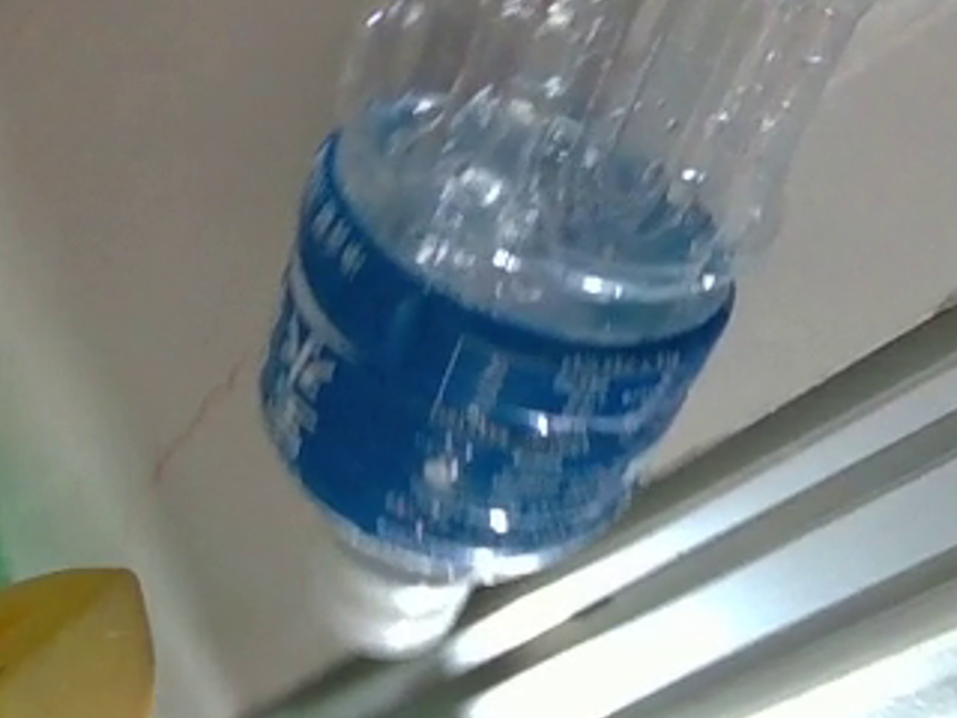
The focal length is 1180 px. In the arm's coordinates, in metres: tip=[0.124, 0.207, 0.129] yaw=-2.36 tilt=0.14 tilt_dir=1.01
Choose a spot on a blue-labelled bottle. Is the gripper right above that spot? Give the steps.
Blue-labelled bottle: pixel (563, 306)
Where the gripper would land: (641, 236)
Gap right in the picture ≈ -0.009 m
Gap up in the picture ≈ -0.006 m
Picture right, in the arm's axes = (cos(yaw), sin(yaw)) = (cos(-2.36), sin(-2.36)) = (-0.710, -0.704)
Picture up, in the arm's axes = (-sin(yaw), cos(yaw)) = (0.704, -0.710)
Move = gap right * picture right + gap up * picture up = -0.009 * (-0.710, -0.704) + (-0.006) * (0.704, -0.710) = (0.002, 0.011) m
New position = tip + move = (0.124, 0.207) + (0.002, 0.011) = (0.126, 0.218) m
Length of the move = sqrt(0.002^2 + 0.011^2) = 0.011 m
Lined up (within 0.02 m)? 0.011 < 0.02, so yes
